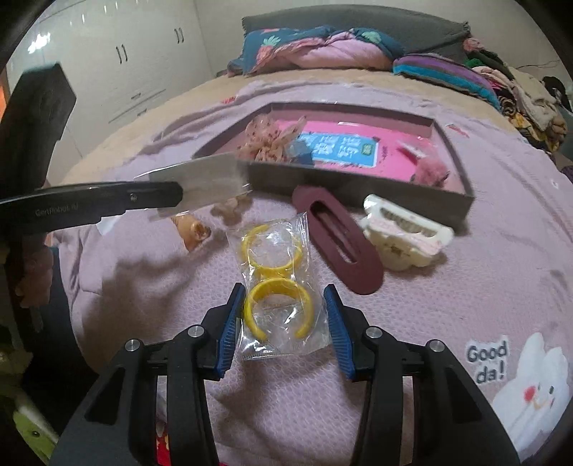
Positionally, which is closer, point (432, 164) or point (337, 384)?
point (337, 384)

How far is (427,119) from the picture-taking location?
0.891 ft

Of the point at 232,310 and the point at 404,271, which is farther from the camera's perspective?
the point at 404,271

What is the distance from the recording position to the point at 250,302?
106 millimetres

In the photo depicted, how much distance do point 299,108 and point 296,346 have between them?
1.269ft

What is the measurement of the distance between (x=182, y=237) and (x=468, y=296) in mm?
253

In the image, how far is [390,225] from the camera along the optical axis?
14.9 cm

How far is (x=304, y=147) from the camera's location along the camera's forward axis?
0.220 metres

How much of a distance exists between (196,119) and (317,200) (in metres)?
0.434

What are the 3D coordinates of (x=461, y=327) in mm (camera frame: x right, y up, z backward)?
(125, -65, -107)

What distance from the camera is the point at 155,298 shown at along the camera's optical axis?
15.9cm

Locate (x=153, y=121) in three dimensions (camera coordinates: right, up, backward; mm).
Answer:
(-549, 478, -711)

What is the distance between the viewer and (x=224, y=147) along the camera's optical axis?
0.287m

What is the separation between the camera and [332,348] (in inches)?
4.77

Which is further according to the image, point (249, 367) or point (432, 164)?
point (432, 164)

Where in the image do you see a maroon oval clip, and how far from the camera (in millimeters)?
(337, 237), 164 millimeters

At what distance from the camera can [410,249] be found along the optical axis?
139 mm

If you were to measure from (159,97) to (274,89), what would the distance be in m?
2.110
